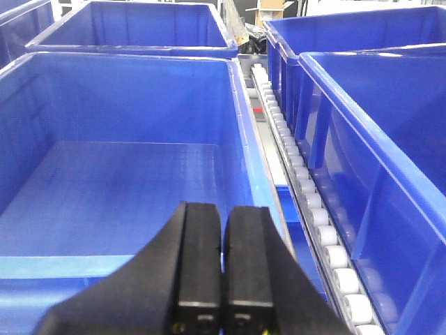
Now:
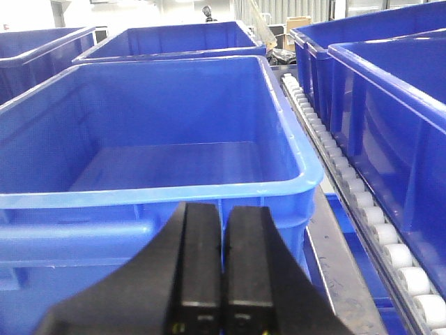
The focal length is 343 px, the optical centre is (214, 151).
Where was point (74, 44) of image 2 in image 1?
[30, 15]
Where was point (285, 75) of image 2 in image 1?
[255, 65]
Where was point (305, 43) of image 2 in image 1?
[277, 43]
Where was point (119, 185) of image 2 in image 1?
[74, 188]
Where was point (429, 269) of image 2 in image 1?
[373, 297]
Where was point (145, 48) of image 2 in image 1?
[109, 28]
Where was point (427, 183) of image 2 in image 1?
[380, 220]
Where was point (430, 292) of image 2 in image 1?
[372, 319]
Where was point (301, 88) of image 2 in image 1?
[270, 83]
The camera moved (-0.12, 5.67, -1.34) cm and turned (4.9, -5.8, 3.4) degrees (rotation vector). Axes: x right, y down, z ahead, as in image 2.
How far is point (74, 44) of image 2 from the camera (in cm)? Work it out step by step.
Match in image 1: (30, 15)
Lens distortion: small
Corrected for the turn = (30, 15) rotated by (-4.9, 5.8, -3.4) degrees = (71, 63)
Shift in y = 63 − 44 = 19 px
Pixels from centre = 63 − 151 = -88 px
Depth = (focal length × move down − pixels from centre × move ahead) ÷ shift = (343 × 5.67 − (-88) × (-1.34)) ÷ 19 = (1944.81 − 117.92) ÷ 19 = 1826.89 ÷ 19 = 96.2 cm
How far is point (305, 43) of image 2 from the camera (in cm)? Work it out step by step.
Match in image 1: (277, 43)
Lens distortion: small
Corrected for the turn = (277, 43) rotated by (-4.9, 5.8, -3.4) degrees = (306, 68)
Shift in y = 68 − 43 = 25 px
Pixels from centre = 68 − 151 = -83 px
Depth = (focal length × move down − pixels from centre × move ahead) ÷ shift = (343 × 5.67 − (-83) × (-1.34)) ÷ 25 = (1944.81 − 111.22) ÷ 25 = 1833.59 ÷ 25 = 73.3 cm
